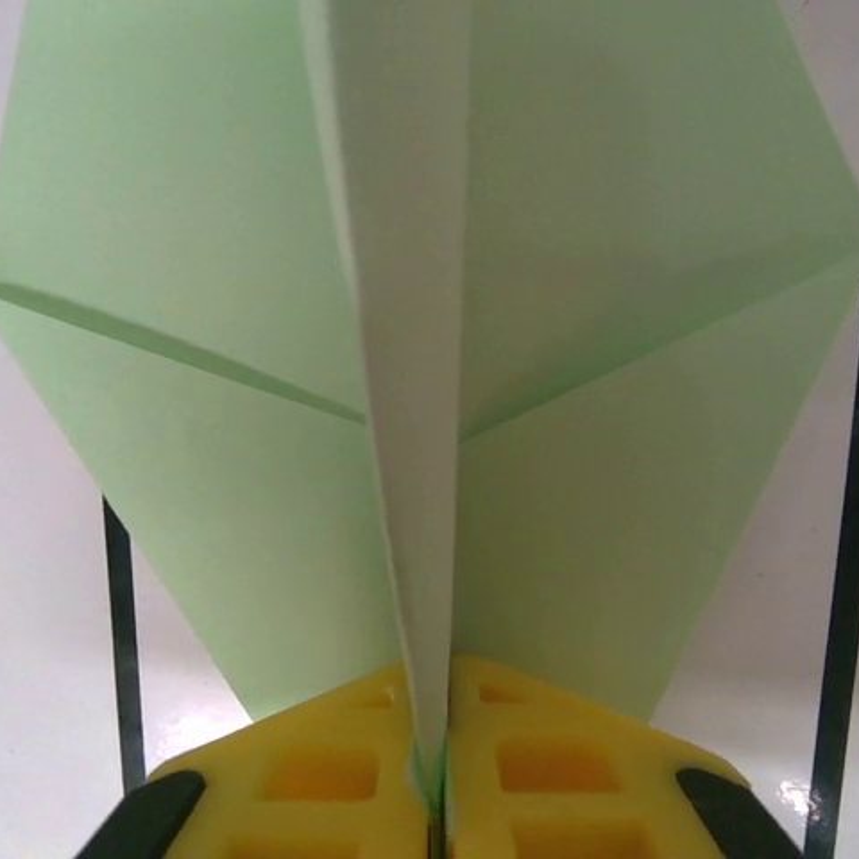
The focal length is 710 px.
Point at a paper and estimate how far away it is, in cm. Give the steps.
Position in the image: (305, 246)
Edges: (43, 399), (802, 399)
Size in the image = 802 - 43 = 759 px
Real size ≈ 9.2 cm
Depth = focal length * real size / size in the image = 710 * 9.2 / 759 = 8.6 cm
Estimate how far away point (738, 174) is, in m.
0.080
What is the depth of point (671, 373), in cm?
8.3
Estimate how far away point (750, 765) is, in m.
0.095
